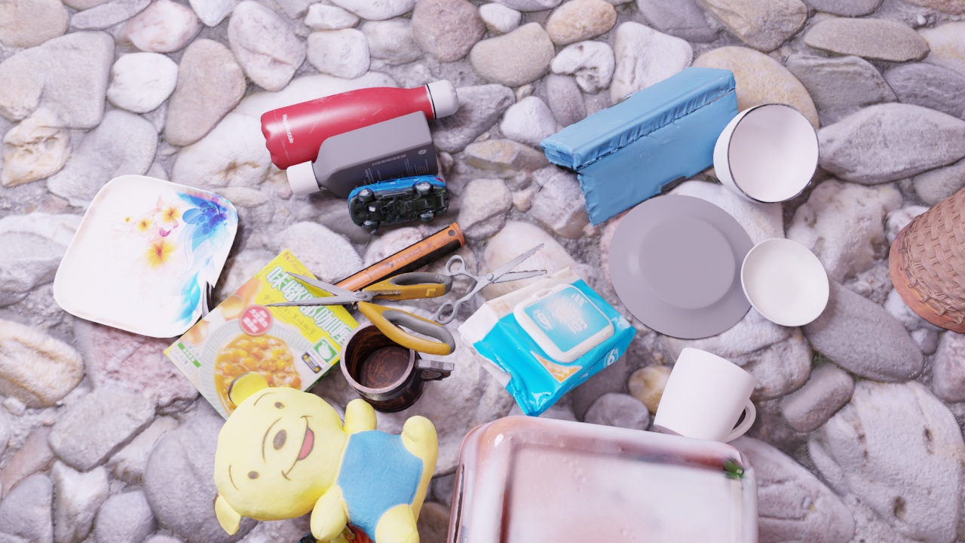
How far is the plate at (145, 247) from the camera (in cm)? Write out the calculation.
Endpoints: (173, 182), (118, 328)
True span ≈ 18.6 cm
Span in the image = √((173 − 118)² + (328 − 182)²) = 156 px
Focal length ≈ 690 px
Depth = focal length × true span / span in the image = 690 × 18.6 / 156 = 82.3 cm
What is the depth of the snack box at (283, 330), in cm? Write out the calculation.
Endpoints: (203, 397), (327, 293)
True span ≈ 17.3 cm
Span in the image = √((327 − 203)² + (397 − 293)²) = 162 px
Depth = focal length × true span / span in the image = 690 × 17.3 / 162 = 73.7 cm
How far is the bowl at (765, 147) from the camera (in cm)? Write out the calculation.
Endpoints: (713, 153), (819, 153)
True span ≈ 12.5 cm
Span in the image = 819 − 713 = 106 px
Depth = focal length × true span / span in the image = 690 × 12.5 / 106 = 81.4 cm
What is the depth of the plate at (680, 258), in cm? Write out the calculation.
Endpoints: (609, 244), (753, 244)
True span ≈ 16.9 cm
Span in the image = 753 − 609 = 144 px
Depth = focal length × true span / span in the image = 690 × 16.9 / 144 = 81.0 cm
